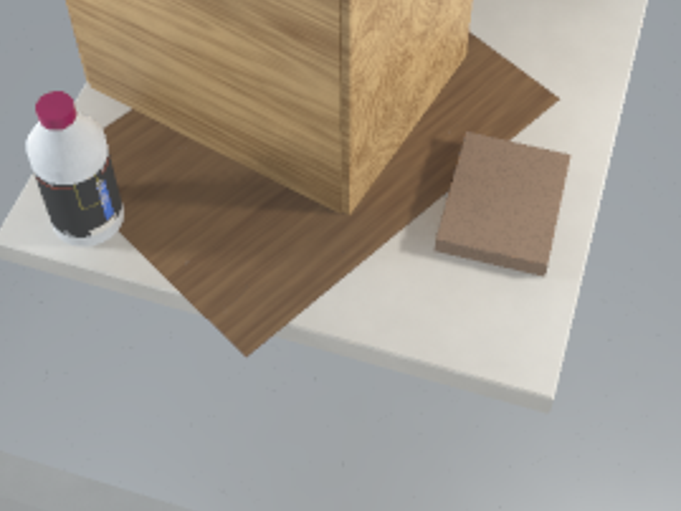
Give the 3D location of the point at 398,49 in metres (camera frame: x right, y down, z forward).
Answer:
(0.048, -0.172, 1.014)

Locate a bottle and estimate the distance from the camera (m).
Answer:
[74, 173], 0.999 m

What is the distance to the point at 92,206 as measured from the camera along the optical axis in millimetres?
1044

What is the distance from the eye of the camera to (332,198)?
1.093m

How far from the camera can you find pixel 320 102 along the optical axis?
98.7 cm

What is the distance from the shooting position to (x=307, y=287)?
1.067 m

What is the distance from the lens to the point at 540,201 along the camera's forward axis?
3.570ft

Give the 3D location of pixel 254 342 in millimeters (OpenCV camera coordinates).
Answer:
(-71, 72, 1039)

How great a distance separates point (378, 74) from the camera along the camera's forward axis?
0.998 metres

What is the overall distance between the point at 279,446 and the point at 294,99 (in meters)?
0.989

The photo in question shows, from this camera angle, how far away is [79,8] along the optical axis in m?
1.083

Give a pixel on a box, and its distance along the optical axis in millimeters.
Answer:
(502, 203), 1087 millimeters

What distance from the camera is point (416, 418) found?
1.922 meters
